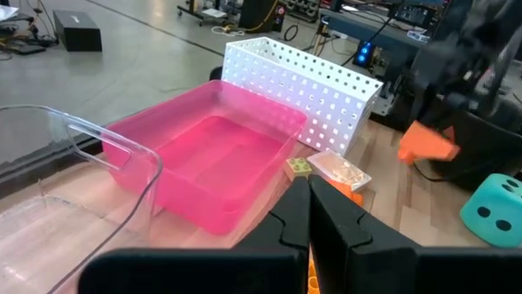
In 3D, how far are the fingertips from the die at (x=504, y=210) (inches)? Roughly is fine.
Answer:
17 inches
